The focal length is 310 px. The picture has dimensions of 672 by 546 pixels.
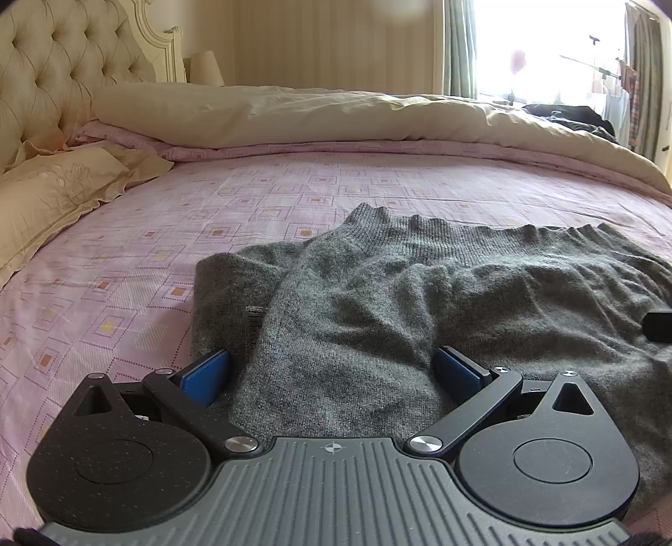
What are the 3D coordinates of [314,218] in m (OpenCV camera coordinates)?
(-0.017, -0.058, 0.288)

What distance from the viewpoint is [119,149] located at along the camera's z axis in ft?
1.662

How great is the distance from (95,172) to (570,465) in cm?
66.1

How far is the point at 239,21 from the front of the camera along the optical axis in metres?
1.704

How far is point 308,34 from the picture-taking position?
5.501 ft

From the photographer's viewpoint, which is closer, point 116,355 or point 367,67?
point 116,355

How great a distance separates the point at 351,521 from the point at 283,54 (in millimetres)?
2463

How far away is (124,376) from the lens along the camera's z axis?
0.445 ft

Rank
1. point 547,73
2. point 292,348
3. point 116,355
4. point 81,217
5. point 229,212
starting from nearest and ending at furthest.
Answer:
point 292,348 < point 116,355 < point 229,212 < point 81,217 < point 547,73

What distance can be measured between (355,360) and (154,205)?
1.218ft

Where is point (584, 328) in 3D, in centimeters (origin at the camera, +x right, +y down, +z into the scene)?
(14.1, 2.7, 13.1)

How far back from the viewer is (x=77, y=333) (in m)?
0.161

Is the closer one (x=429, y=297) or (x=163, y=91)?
(x=429, y=297)

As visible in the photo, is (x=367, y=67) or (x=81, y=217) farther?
(x=367, y=67)

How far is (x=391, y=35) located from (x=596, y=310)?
6.988ft

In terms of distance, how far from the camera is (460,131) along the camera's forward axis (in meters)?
0.547

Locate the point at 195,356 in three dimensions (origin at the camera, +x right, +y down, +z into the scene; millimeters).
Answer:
(-67, 37, 139)

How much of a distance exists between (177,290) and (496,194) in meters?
0.374

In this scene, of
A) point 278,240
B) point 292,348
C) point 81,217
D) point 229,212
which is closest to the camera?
point 292,348

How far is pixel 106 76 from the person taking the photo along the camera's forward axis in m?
0.693

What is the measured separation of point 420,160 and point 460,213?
0.260 meters

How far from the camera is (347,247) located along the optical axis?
19.7cm

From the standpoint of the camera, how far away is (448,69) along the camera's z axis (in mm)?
1720
